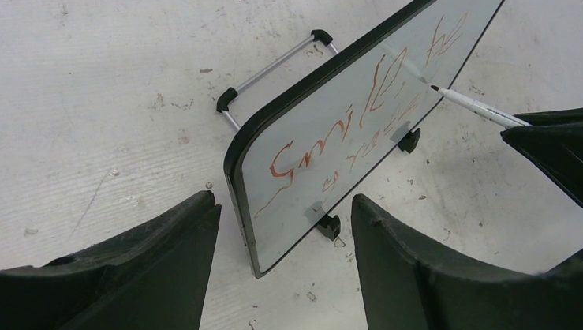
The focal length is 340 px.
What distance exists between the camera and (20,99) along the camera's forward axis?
0.267 meters

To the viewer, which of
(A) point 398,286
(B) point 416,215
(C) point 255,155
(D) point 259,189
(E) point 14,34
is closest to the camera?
(A) point 398,286

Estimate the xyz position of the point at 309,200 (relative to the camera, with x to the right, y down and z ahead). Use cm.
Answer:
(1.3, 2.5, 24.2)

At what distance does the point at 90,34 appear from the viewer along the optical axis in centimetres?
29.3

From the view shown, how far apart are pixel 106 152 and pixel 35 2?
13.8cm

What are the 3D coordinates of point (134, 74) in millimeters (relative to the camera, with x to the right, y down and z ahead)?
(-139, -80, 301)

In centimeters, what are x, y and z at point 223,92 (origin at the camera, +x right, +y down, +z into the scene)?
(-6.4, -6.8, 32.1)

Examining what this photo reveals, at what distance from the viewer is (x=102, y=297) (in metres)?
0.063

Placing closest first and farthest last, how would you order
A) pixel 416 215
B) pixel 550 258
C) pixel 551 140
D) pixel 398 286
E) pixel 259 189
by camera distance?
pixel 398 286
pixel 259 189
pixel 551 140
pixel 416 215
pixel 550 258

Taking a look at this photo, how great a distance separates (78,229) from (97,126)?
0.084m

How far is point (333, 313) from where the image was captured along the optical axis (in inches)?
13.15

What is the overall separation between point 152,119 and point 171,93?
0.030m

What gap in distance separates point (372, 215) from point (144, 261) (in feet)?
0.223

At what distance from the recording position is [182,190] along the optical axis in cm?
30.1

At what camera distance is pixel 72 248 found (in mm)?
264

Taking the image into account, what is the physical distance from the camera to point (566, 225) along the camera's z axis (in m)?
0.486

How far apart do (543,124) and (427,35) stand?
14.2 cm

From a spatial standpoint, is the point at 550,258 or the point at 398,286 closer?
the point at 398,286

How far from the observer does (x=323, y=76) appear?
13.1 cm

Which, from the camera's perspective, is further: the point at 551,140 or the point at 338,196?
the point at 338,196

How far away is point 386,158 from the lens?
38.8 centimetres

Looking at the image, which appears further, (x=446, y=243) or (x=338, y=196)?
(x=446, y=243)

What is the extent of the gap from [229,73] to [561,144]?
28.4 cm
